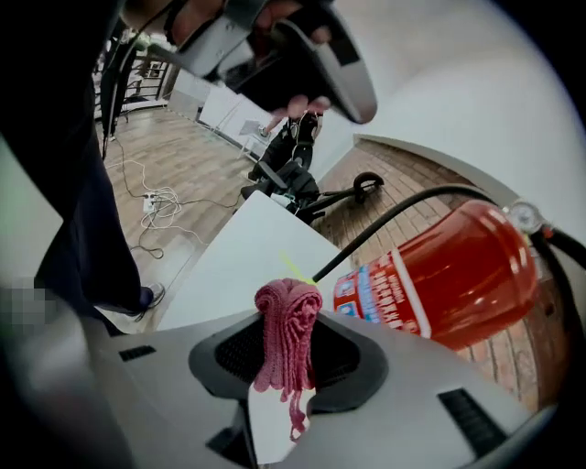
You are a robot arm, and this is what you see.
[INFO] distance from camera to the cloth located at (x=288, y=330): 0.080 metres
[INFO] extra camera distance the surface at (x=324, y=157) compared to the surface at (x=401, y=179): 1.407 metres
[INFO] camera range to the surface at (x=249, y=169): 2.093 metres
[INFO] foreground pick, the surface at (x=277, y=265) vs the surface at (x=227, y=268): The surface at (x=227, y=268)
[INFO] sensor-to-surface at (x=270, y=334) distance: 0.082 metres
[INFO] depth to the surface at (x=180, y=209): 1.072 metres
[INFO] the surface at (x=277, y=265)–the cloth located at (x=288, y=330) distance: 0.337 metres
